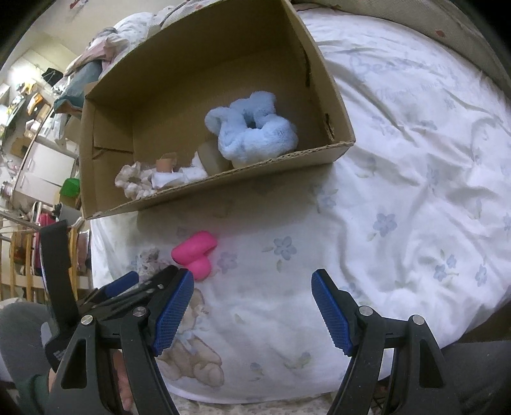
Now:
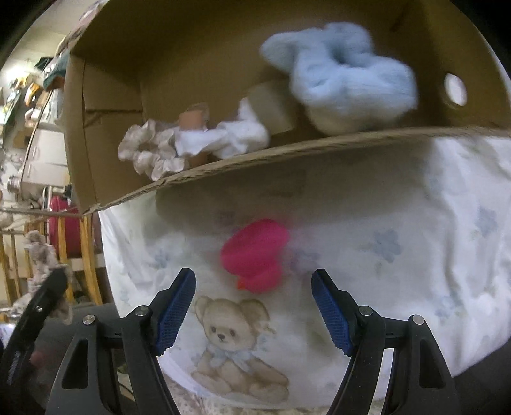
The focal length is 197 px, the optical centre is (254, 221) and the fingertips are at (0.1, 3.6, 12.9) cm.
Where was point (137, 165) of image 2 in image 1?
[126, 191]
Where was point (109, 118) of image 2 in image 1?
[111, 155]
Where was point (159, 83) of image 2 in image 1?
[146, 134]
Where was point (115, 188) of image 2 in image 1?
[110, 205]
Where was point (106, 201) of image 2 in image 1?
[103, 213]
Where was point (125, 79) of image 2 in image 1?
[123, 126]
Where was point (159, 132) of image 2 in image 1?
[143, 171]
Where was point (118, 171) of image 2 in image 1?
[113, 194]
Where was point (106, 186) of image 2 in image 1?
[105, 204]
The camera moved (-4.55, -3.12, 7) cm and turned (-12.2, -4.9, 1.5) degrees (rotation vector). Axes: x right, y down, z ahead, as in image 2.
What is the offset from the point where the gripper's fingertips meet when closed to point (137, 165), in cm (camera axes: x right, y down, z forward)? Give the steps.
Same point in image 1: (126, 191)
Lens distortion: too large to triangulate
Depth by eye ≈ 13.6 cm
Right of the camera ≈ -9.6 cm
Down from the camera ≈ -4.6 cm
Offset = (right, down, depth) − fingertips = (-9.6, -4.6, 13.6) − (0.1, 3.6, 12.9) = (-9.7, -8.2, 0.7) cm
Would the fingertips close on that exact spot? no
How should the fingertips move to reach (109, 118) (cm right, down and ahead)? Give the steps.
Same point in image 1: (111, 155)
Lens distortion: too large to triangulate
Depth by eye ≈ 13.9 cm
Right of the camera ≈ -14.7 cm
Down from the camera ≈ -10.4 cm
Offset = (right, down, depth) − fingertips = (-14.7, -10.4, 13.9) − (0.1, 3.6, 12.9) = (-14.8, -14.0, 1.0) cm
Would the fingertips close on that exact spot? no
